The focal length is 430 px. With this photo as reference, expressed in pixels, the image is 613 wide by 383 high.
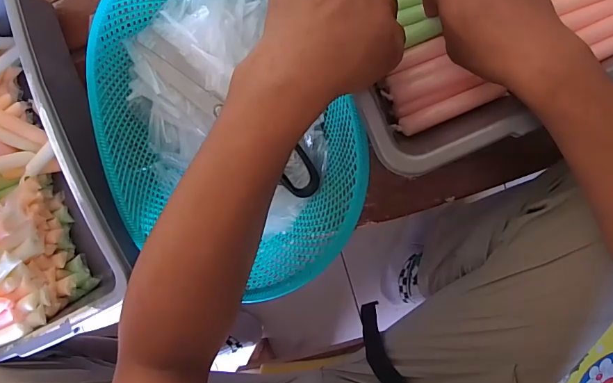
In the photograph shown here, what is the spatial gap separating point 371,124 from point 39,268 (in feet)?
1.267

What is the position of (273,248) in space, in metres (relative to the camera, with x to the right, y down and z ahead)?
(-0.030, 0.053, 0.388)

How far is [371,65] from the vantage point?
0.251 m

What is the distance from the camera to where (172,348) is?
26.6 centimetres

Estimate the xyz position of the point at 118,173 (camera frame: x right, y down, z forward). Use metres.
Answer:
(-0.170, -0.011, 0.360)

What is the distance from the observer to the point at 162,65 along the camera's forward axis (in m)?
0.379

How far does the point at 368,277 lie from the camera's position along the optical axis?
2.414ft

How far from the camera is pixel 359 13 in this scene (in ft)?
0.786

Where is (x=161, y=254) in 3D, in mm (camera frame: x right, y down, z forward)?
(-90, 42, 255)

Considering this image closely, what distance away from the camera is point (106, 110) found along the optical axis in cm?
35.6

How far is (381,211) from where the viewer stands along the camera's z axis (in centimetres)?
42.7

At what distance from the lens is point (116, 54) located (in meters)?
0.360

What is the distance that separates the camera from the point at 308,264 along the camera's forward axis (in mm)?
341
